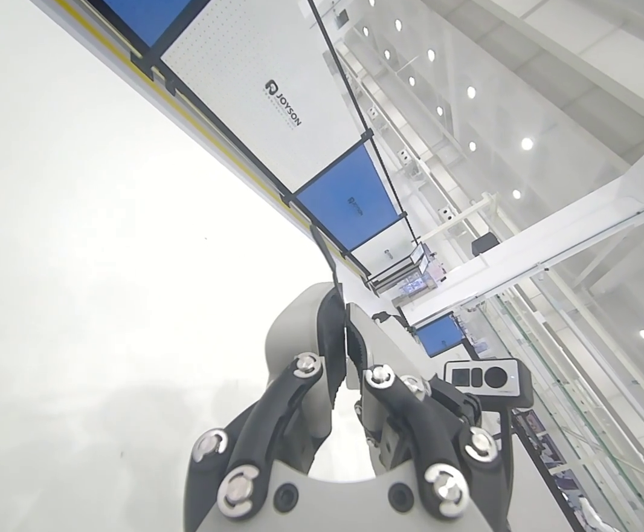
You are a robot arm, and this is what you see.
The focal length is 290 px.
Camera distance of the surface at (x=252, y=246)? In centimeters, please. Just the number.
43.4
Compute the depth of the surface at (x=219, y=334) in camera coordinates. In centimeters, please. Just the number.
27.0
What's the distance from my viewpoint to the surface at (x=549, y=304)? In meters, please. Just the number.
4.372
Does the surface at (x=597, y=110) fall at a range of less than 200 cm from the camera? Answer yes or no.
No.
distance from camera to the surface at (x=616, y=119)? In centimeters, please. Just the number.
263.1
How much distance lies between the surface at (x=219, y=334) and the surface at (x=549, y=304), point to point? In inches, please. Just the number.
226.1
